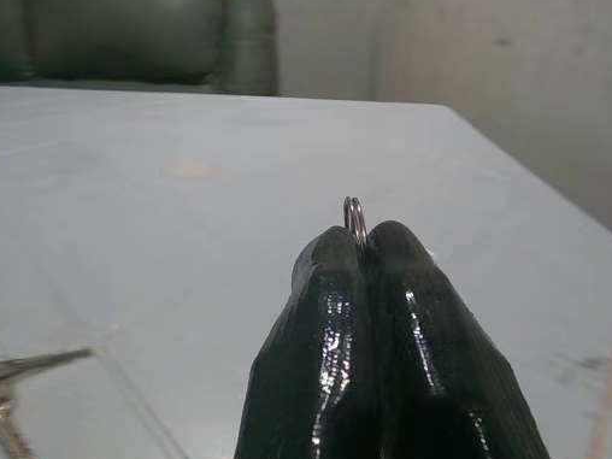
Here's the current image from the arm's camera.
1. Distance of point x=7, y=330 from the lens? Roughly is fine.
25 cm.
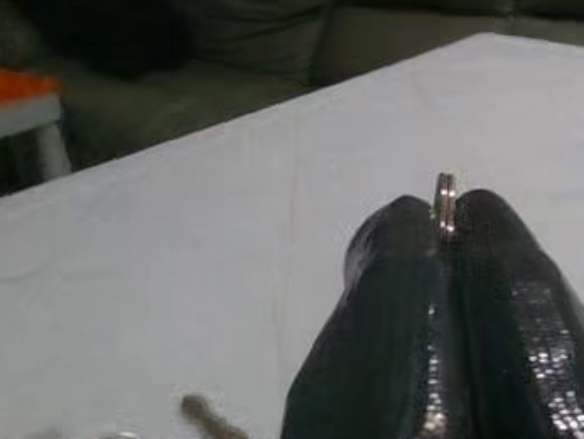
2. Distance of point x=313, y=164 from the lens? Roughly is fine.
44 cm.
